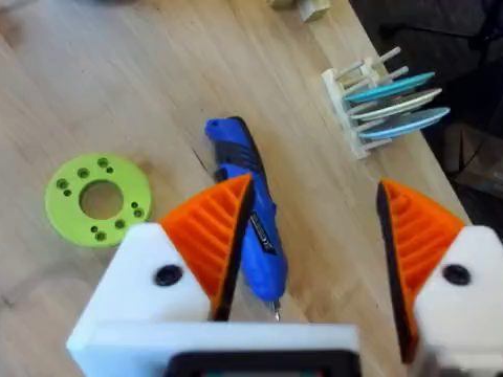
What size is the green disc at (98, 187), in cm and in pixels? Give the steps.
Real span ≈ 8.6 cm
Opposite edges: (98, 154), (98, 246)
Span in pixels = 246 - 154 = 92 px
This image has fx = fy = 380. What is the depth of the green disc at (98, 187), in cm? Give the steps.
Distance = focal length · real span / span in pixels = 380 · 8.6 / 92 = 35.5 cm
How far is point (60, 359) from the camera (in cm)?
34.2
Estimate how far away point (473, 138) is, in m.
1.752
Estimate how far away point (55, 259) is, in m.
0.350
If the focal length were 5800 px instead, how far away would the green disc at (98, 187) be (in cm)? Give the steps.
Distance = focal length · real span / span in pixels = 5800 · 8.6 / 92 = 542.2 cm
